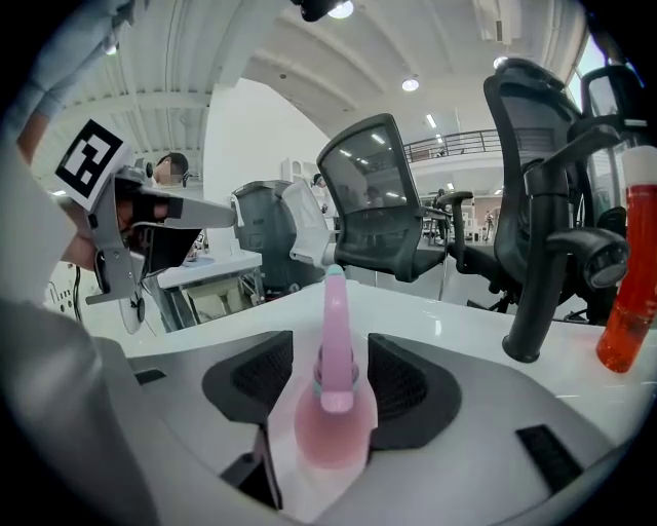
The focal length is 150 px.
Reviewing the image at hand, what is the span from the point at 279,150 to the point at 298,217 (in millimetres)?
1994

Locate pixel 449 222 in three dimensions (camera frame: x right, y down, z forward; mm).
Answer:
(586, -178, 638)

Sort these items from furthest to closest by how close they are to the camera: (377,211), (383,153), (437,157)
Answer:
(437,157) → (377,211) → (383,153)

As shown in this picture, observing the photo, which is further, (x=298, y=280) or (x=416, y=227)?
(x=298, y=280)

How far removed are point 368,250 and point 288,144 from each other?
2794mm

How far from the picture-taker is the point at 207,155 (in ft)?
3.515

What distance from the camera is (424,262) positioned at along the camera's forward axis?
0.568m

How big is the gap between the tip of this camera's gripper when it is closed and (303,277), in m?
1.313

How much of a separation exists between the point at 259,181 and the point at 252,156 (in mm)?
1397

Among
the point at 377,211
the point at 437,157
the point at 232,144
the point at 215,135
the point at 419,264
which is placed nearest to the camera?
the point at 419,264

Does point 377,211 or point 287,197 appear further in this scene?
point 287,197

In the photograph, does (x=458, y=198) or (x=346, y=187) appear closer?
(x=458, y=198)

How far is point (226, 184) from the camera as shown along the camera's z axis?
4.260ft

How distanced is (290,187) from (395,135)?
735mm

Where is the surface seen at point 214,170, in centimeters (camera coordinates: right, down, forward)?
(-111.0, -85.5, 116.7)

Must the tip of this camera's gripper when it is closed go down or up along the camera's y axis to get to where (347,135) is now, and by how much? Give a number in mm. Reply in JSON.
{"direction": "up", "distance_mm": 523}

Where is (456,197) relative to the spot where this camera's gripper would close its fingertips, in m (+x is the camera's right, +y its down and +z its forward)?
(0.506, -0.293, 0.379)

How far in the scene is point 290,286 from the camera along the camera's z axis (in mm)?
1310

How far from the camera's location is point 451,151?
3309 mm

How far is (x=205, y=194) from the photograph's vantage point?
116.8 centimetres

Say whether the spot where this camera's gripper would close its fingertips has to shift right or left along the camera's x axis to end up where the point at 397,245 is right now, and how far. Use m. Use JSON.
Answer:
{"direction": "right", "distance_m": 0.270}

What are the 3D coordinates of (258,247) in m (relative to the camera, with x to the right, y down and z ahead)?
(-0.597, -0.098, 1.231)

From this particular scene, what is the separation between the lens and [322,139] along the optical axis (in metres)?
2.951

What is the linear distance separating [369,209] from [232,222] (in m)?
0.610

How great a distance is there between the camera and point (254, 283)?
2.583 feet

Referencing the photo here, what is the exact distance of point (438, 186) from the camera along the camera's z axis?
400.7 cm

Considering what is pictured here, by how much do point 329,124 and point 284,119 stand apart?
406.4 centimetres
